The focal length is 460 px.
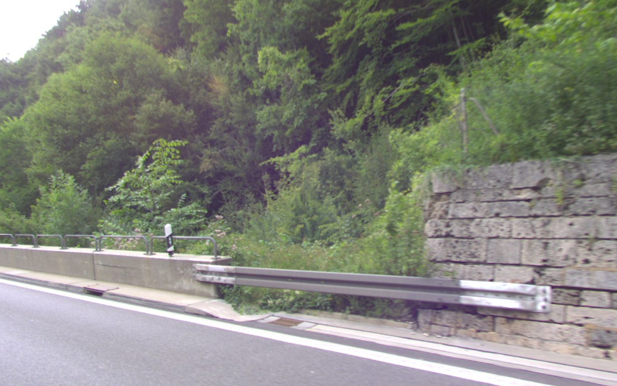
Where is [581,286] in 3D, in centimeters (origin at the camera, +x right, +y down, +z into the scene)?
(307, 103, 515)

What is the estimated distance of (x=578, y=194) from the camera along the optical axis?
5.41 metres

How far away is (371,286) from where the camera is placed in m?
6.58

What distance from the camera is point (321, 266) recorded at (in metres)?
8.18

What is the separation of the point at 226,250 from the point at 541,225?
600 centimetres

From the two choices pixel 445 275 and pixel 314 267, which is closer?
pixel 445 275

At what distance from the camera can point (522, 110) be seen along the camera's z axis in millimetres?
6510

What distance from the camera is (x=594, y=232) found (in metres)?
5.23

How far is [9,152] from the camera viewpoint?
37.1 m

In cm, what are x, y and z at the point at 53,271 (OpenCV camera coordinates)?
(-745, 225, 1347)

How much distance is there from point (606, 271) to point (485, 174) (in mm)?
1882

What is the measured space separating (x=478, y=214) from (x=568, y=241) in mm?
1129

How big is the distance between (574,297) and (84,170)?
90.8ft

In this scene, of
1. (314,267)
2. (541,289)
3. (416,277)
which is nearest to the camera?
(541,289)

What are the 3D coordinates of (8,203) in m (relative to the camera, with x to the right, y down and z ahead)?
(-23.37, 0.82, 36.21)

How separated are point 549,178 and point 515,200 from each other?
0.47 metres

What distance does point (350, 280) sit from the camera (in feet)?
22.0

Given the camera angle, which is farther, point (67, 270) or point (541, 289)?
point (67, 270)

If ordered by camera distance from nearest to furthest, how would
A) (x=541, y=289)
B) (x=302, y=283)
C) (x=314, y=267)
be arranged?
(x=541, y=289) → (x=302, y=283) → (x=314, y=267)

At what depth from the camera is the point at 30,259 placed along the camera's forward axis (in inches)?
579

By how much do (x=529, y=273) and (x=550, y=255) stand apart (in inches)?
12.1

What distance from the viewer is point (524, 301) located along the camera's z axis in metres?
5.40
